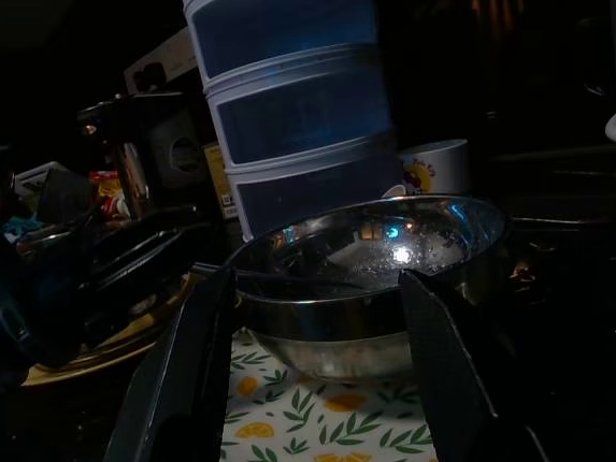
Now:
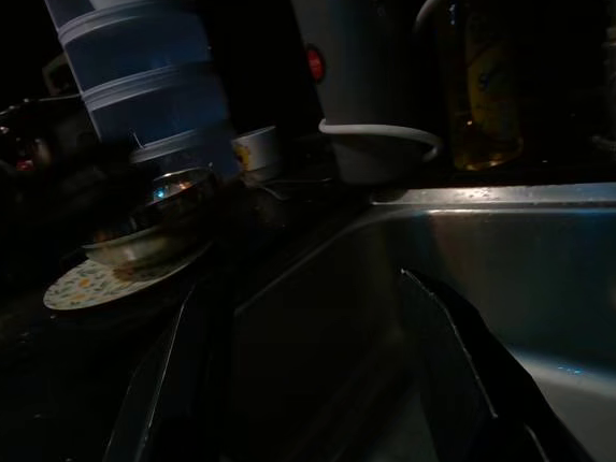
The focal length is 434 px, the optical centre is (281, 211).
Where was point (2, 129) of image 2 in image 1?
[89, 128]
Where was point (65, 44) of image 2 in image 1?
[191, 14]
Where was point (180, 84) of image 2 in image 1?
[345, 72]
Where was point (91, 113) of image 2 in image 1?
[215, 109]
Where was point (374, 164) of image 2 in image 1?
out of view
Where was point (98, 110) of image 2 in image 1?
[224, 104]
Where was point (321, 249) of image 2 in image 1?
out of view
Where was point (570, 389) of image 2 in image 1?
out of view
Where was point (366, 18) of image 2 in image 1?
out of view
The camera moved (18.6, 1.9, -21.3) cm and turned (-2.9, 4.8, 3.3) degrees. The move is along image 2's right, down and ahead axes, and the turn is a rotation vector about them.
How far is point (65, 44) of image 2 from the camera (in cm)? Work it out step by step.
In image 1: (191, 14)
Lens distortion: small
Corrected for the turn = (191, 14) rotated by (2.9, -4.8, -3.3) degrees = (137, -11)
Disparity in x = 137 − 65 = 72 px
Pixels from centre = 137 − 281 = -144 px
Depth = (focal length × move right − pixels from centre × move ahead) ÷ disparity = (434 × 18.6 − (-144) × (-21.3)) ÷ 72 = (8072.4 − 3067.2) ÷ 72 = 5005.2 ÷ 72 = 69.5 cm
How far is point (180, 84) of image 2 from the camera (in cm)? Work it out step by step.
In image 1: (345, 72)
Lens distortion: small
Corrected for the turn = (345, 72) rotated by (2.9, -4.8, -3.3) degrees = (300, 46)
Disparity in x = 300 − 180 = 120 px
Pixels from centre = 300 − 281 = 19 px
Depth = (focal length × move right − pixels from centre × move ahead) ÷ disparity = (434 × 18.6 − 19 × (-21.3)) ÷ 120 = (8072.4 − (-404.7)) ÷ 120 = 8477.1 ÷ 120 = 70.6 cm
